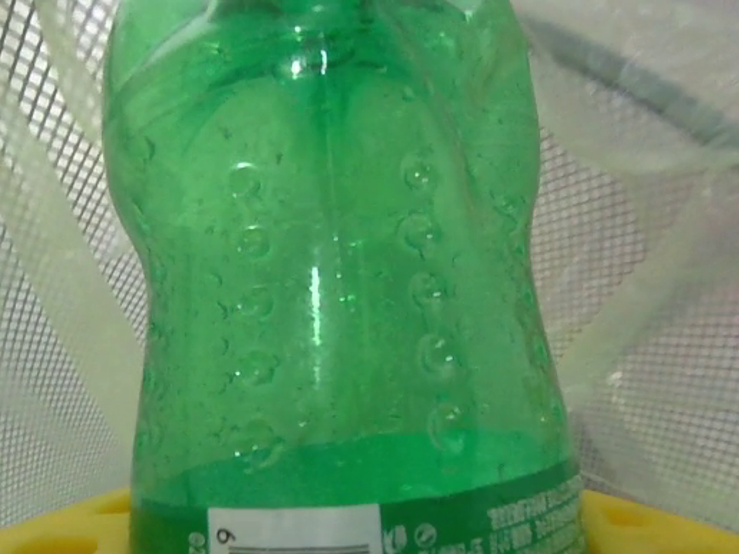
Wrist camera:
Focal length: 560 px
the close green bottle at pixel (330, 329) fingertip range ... 0.044 meters
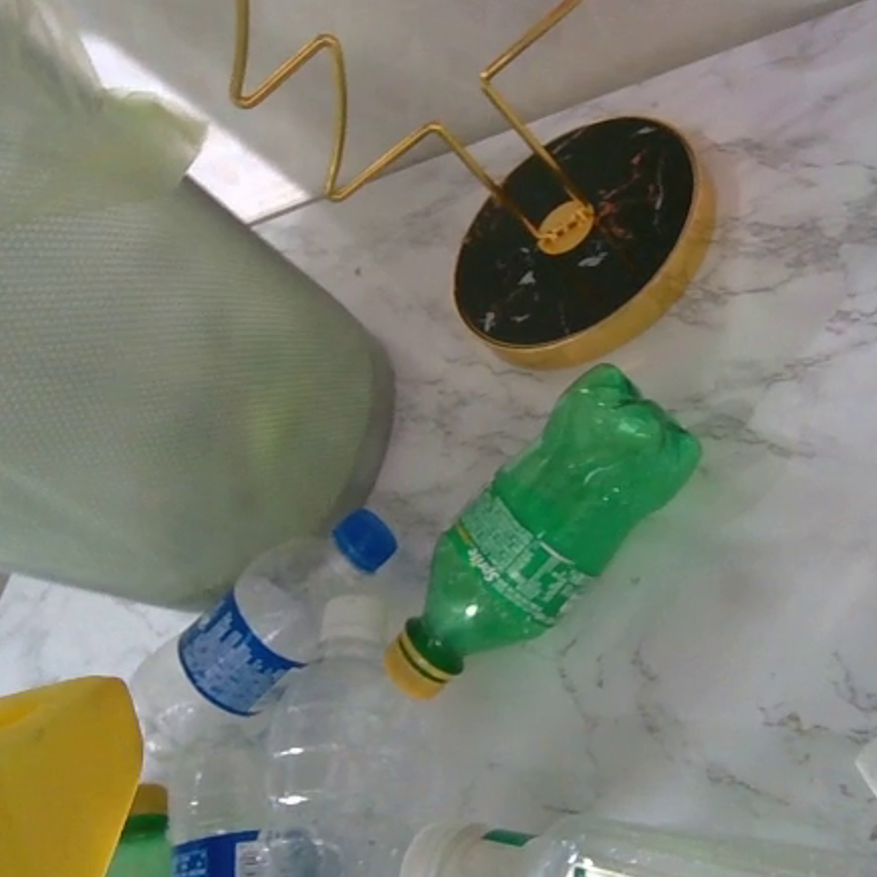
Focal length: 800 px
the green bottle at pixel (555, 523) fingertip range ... 0.215 meters
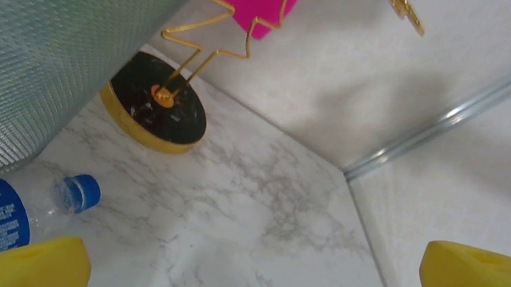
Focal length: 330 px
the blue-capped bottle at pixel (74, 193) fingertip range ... 0.224 meters
